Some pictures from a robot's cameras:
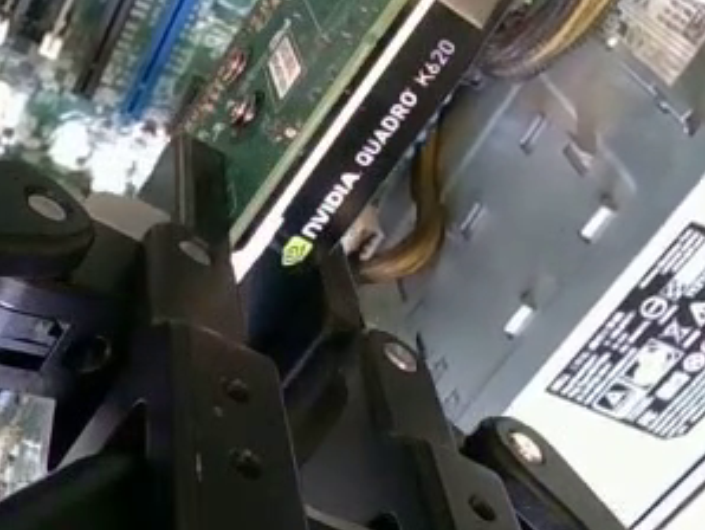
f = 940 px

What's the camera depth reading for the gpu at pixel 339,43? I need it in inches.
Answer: 5.2 inches
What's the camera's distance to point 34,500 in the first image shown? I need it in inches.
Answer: 2.9 inches
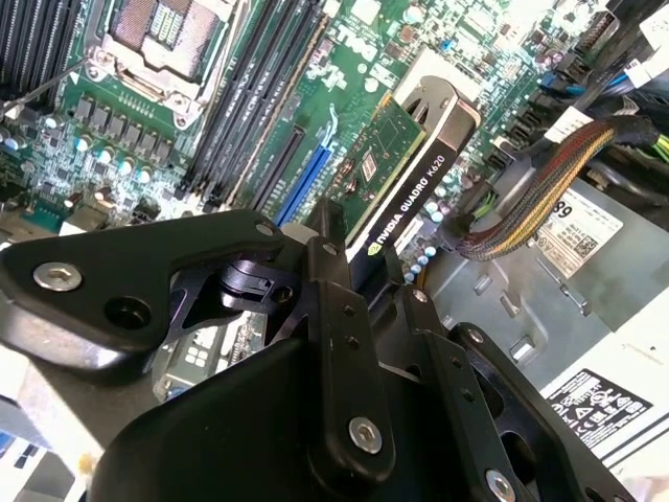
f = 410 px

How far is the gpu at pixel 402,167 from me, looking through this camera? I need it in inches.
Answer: 4.8 inches
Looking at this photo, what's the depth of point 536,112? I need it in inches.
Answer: 10.5 inches
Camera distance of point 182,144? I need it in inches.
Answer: 10.7 inches
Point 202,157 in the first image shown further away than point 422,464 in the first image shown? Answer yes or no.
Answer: yes
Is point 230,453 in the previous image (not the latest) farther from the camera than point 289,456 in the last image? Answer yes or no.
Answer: yes
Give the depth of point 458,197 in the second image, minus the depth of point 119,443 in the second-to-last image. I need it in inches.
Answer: 7.9 inches
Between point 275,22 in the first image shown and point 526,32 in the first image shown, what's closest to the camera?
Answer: point 275,22 in the first image shown
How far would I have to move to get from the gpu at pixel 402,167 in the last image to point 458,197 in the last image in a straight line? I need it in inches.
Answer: 7.3 inches
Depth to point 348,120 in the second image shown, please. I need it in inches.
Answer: 10.6 inches
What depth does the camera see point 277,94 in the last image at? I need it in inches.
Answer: 10.2 inches
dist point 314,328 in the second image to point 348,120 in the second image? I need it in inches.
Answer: 8.3 inches
